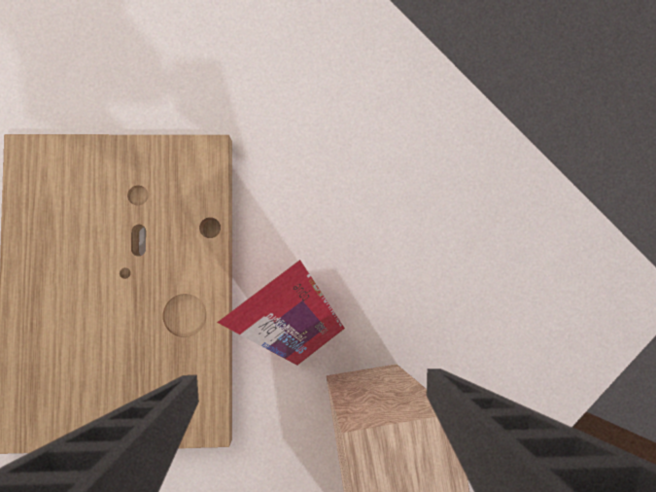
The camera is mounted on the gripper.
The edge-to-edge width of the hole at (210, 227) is 14mm.
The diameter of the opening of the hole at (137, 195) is 14mm.
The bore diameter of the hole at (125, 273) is 8mm.
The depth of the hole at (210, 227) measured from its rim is 10mm.
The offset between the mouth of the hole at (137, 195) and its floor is 4mm.
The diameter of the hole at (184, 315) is 29mm.
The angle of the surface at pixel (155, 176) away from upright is 90 deg.
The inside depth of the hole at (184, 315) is 3mm.
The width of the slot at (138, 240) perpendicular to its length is 10mm.
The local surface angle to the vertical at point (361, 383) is 0 deg.
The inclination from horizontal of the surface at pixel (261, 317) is 65 deg.
